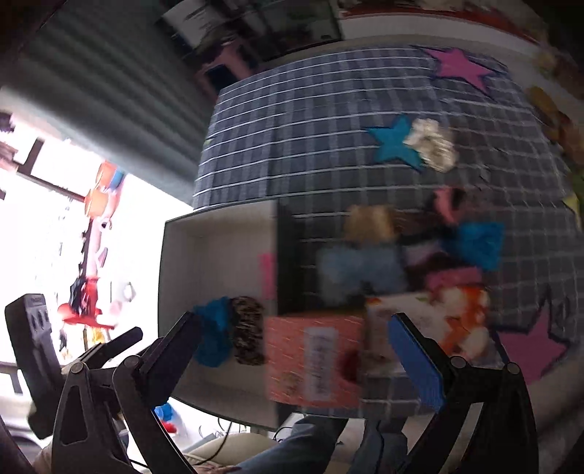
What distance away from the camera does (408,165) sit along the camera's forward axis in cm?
30.5

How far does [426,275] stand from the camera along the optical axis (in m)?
0.226

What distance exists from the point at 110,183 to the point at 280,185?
93.26 inches

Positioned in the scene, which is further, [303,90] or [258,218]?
[303,90]

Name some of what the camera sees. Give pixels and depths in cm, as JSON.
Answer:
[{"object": "blue star", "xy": [395, 144], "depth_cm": 31.7}, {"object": "box", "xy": [218, 233], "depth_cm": 37.6}, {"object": "orange carton", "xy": [313, 364], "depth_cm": 15.7}, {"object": "cream speckled cloth", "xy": [432, 144], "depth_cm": 27.5}]

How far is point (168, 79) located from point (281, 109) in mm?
962

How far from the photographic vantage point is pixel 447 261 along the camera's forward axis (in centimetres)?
21.2

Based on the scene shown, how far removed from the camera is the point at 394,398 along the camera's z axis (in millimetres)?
240

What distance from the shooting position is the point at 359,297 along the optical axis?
0.261 metres

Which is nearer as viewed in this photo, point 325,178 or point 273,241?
point 273,241

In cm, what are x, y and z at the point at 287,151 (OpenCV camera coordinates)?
(-1.2, -17.8, 38.3)

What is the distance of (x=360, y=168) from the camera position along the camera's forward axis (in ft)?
1.088

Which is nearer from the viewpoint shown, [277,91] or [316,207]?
[316,207]

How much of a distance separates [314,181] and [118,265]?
186.6cm

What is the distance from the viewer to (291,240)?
0.299m

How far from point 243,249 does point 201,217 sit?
89 mm

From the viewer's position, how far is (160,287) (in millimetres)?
301

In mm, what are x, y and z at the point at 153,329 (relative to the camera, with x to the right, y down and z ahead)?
(-905, 517, 1177)
